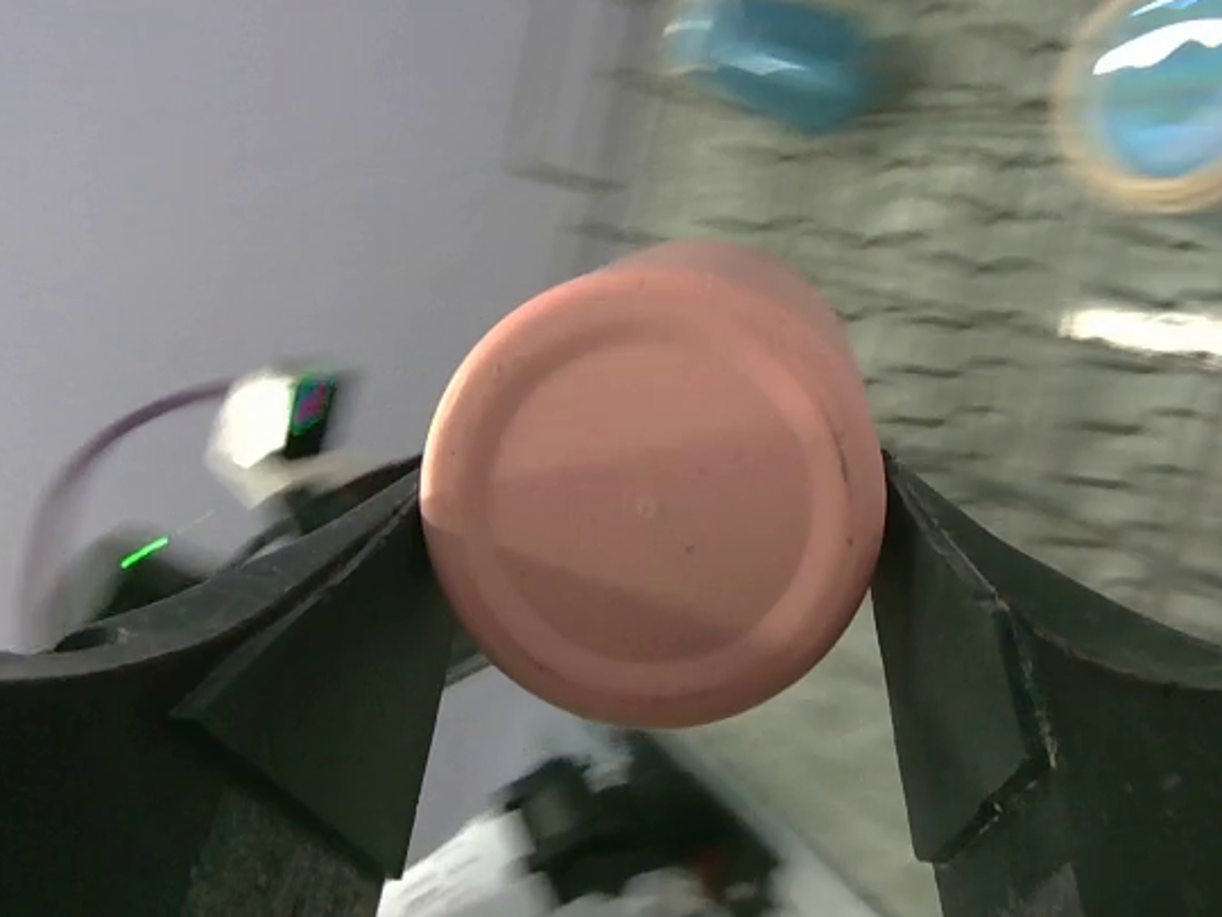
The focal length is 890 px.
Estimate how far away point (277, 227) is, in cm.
72.2
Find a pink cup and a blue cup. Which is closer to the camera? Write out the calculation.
Pink cup: pixel (652, 492), depth ~ 11.1 cm
Blue cup: pixel (784, 57), depth ~ 51.7 cm
Depths: 11.1 < 51.7
Answer: pink cup
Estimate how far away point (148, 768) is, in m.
0.062
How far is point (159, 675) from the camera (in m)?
0.064
